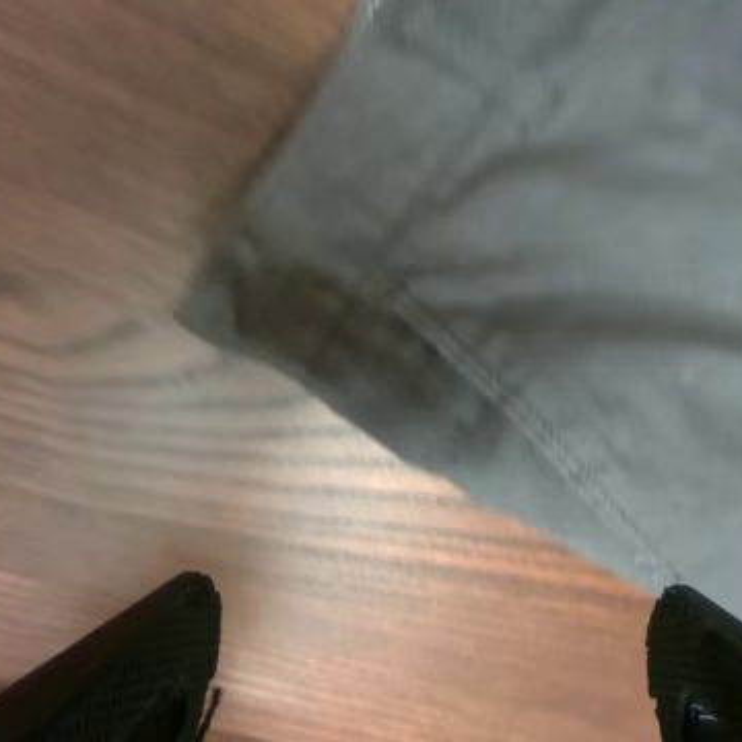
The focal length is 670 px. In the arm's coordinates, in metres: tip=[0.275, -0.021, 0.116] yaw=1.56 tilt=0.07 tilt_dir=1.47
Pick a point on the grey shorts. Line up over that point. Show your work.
Grey shorts: at (658, 248)
Going straight down, the gripper lands at: (409, 298)
Error right in the image ~ 0.077 m
Error up in the image ~ 0.016 m
Image right, in the arm's axes = (cos(yaw), sin(yaw)) = (cos(1.56), sin(1.56)) = (0.011, 1.000)
Image up, in the arm's axes = (-sin(yaw), cos(yaw)) = (-1.000, 0.011)
Move = error right * image right + error up * image up = 0.077 * (0.011, 1.000) + 0.016 * (-1.000, 0.011) = (-0.015, 0.077) m
New position = tip + move = (0.275, -0.021) + (-0.015, 0.077) = (0.260, 0.056) m
Distance to move = sqrt((-0.015)**2 + 0.077**2) = 0.078 m
Lined up before moving (within 0.02 m)? 0.078 >= 0.02, so no
